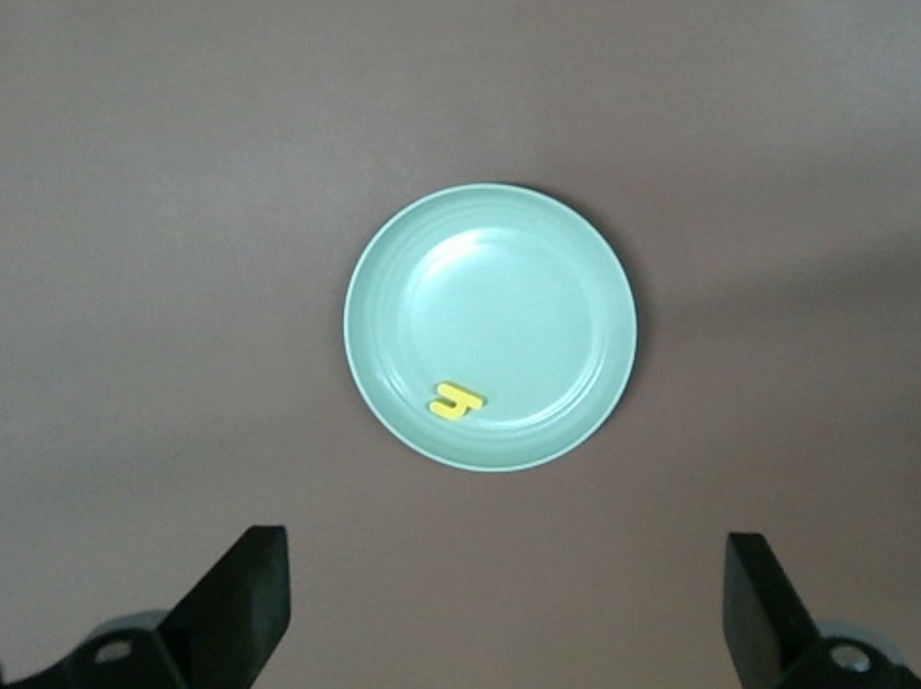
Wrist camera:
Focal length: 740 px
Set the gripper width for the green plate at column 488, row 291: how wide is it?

Best guess: 19.9 centimeters.

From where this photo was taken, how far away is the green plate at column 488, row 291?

Estimated at 52.2 centimeters.

